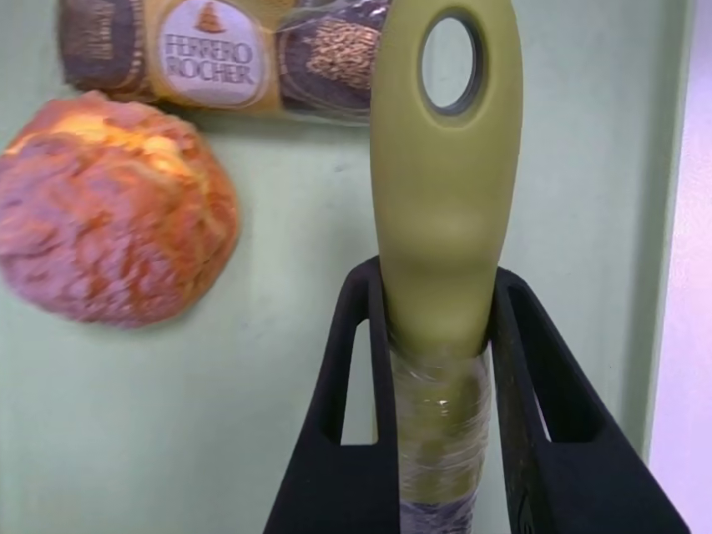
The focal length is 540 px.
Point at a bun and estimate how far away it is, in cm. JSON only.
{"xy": [108, 210], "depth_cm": 15.1}
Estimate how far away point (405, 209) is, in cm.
10.3
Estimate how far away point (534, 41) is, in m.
0.183
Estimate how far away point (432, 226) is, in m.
0.103
